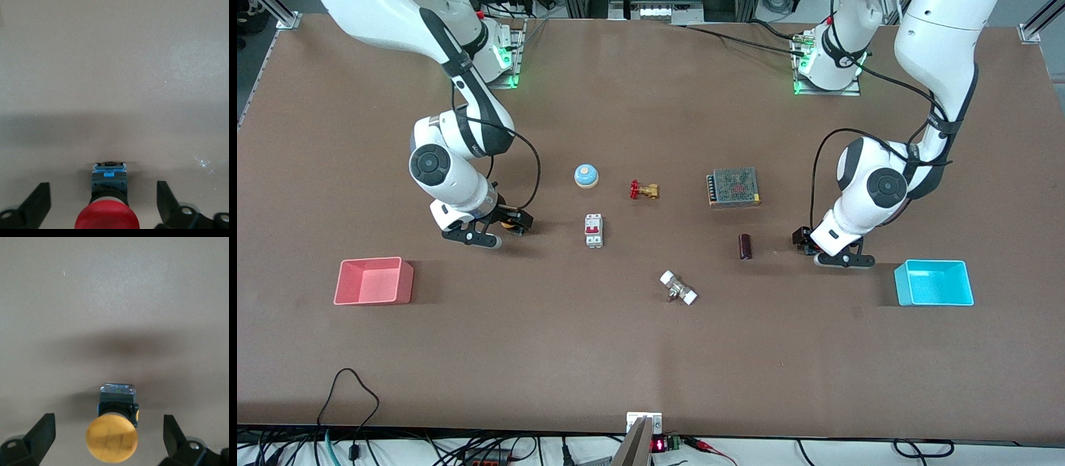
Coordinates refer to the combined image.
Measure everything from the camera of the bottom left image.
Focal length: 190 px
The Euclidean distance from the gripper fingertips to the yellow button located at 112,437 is 3.0 centimeters.
